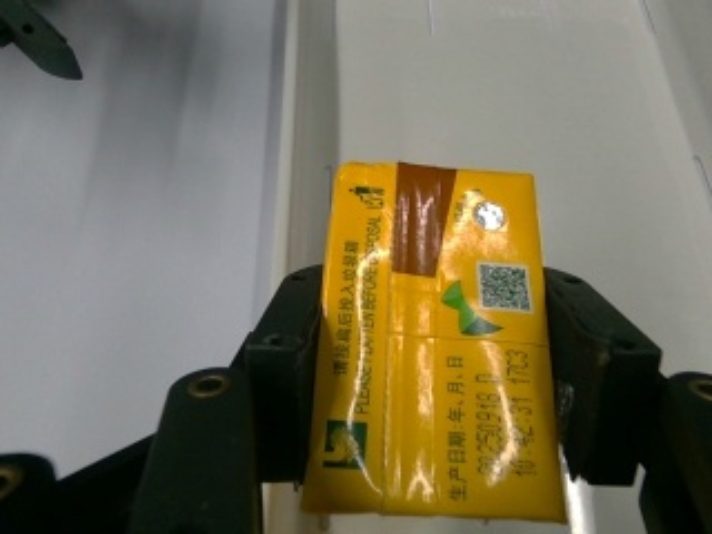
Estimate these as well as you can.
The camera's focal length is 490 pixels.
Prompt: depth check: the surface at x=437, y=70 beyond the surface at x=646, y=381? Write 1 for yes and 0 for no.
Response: 1

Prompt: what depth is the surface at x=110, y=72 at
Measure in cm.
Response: ~26.2 cm.

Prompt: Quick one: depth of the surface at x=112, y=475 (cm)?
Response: ~6.6 cm.

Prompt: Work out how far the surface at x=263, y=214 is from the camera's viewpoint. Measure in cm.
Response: ~22.3 cm.

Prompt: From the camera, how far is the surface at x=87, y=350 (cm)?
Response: ~20.0 cm.

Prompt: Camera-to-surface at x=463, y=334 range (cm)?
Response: ~8.5 cm.

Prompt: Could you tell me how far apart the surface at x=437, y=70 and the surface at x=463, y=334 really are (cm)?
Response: ~20.6 cm.

